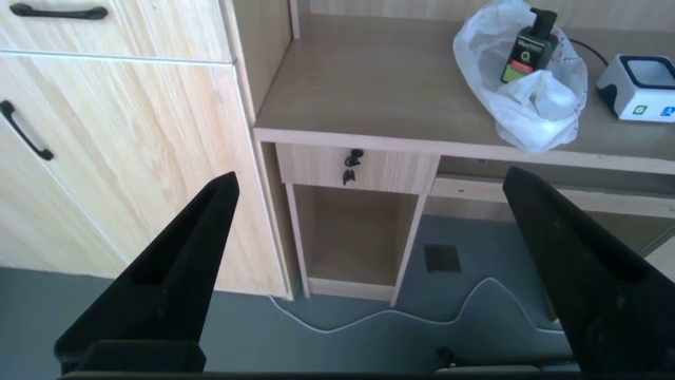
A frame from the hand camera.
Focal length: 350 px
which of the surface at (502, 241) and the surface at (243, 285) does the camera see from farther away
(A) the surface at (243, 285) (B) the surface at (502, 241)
(B)
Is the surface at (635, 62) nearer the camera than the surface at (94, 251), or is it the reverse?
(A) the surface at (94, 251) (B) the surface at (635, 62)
(B)
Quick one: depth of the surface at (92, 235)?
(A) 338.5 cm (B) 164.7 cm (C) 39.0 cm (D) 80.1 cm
(D)
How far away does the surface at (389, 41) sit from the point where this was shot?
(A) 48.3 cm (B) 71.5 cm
(B)
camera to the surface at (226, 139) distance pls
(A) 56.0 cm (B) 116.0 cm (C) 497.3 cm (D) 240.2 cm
(A)
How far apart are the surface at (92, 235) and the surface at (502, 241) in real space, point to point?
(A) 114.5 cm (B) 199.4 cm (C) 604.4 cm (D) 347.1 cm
(A)
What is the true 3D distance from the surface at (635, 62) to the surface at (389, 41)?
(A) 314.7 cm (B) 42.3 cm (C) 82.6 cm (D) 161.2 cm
(B)
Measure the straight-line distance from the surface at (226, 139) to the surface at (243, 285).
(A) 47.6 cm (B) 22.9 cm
(A)
